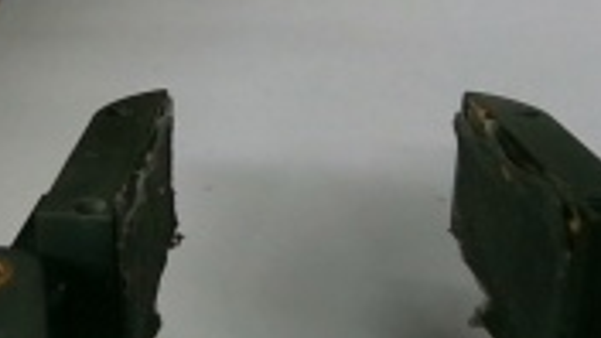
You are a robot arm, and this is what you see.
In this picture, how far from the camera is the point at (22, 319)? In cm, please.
I'd say 6 cm.
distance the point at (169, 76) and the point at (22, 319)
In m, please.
Just about 0.11 m.
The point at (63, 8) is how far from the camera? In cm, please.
It's roughly 18 cm from the lens.
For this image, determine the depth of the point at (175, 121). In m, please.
Estimated at 0.15 m.
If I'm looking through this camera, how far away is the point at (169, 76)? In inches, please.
Roughly 6 in from the viewpoint.
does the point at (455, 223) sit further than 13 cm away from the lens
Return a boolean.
false
